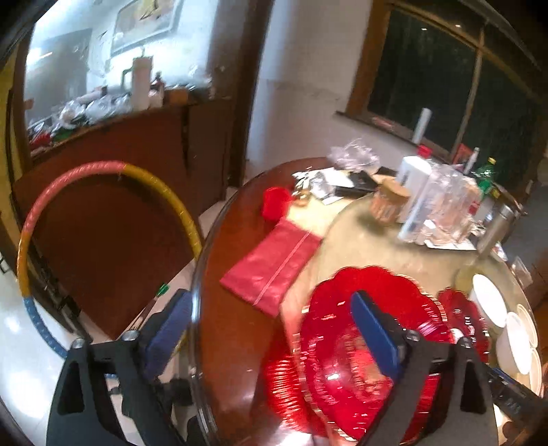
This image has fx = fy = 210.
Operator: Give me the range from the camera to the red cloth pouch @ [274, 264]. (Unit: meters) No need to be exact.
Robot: 0.29 metres or so.
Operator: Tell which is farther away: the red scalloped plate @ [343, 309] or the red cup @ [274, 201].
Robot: The red cup is further away.
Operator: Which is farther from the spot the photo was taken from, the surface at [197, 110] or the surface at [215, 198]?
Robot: The surface at [215, 198], I'd say.
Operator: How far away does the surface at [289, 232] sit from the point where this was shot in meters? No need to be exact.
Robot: Looks like 0.35 metres.
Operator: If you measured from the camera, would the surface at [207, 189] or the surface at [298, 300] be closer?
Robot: The surface at [298, 300] is the nearer one.
